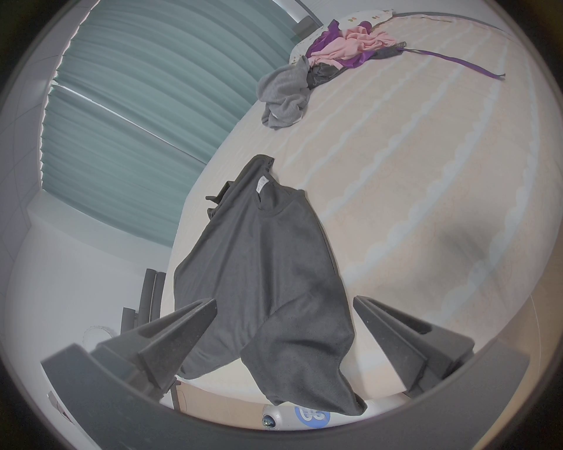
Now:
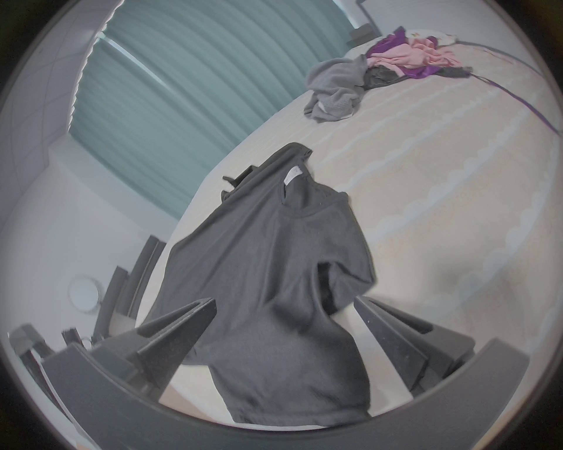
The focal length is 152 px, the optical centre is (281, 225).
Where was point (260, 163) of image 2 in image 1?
[234, 178]
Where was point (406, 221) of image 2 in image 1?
[345, 199]
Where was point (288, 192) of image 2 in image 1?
[261, 197]
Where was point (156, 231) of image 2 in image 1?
[151, 263]
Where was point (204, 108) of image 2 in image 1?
[169, 133]
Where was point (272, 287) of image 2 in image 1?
[266, 271]
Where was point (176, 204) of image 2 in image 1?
[164, 231]
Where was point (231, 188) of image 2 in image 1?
[215, 205]
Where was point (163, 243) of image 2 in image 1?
[162, 273]
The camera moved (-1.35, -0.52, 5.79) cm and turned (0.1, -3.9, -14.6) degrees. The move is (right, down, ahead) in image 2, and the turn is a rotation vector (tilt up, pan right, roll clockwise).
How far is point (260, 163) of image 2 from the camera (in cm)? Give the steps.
Match in image 1: (234, 178)
Lens distortion: small
With the camera's turn undone = (234, 178) rotated by (-0.1, 3.9, 14.6) degrees = (258, 170)
Parallax in y = 170 - 163 = 7 px, too small to triangulate
Depth by eye ~ 42.2 cm
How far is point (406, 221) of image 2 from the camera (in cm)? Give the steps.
Match in image 1: (345, 199)
Lens distortion: too large to triangulate
Depth by eye ~ 10.5 cm
